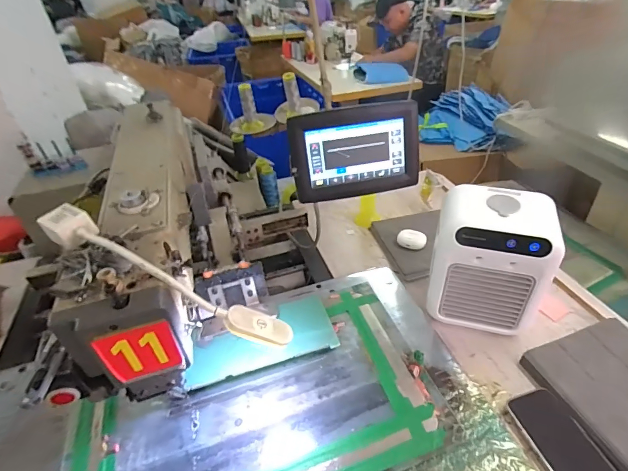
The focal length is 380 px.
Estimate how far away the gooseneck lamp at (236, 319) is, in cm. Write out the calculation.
Endpoints: (44, 213), (283, 345)
Real size ≈ 30.0 cm
Size in the image = sqrt((283 - 44)^2 + (345 - 213)^2) = 273 px
Depth = focal length * real size / size in the image = 380 * 30.0 / 273 = 41.8 cm
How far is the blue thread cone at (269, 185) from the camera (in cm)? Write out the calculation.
Endpoints: (263, 157), (271, 208)
Real size ≈ 14.7 cm
Size in the image = sqrt((271 - 263)^2 + (208 - 157)^2) = 52 px
Depth = focal length * real size / size in the image = 380 * 14.7 / 52 = 107.4 cm
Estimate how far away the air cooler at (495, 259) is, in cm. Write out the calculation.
Endpoints: (494, 186), (494, 333)
Real size ≈ 22.6 cm
Size in the image = 333 - 186 = 147 px
Depth = focal length * real size / size in the image = 380 * 22.6 / 147 = 58.4 cm
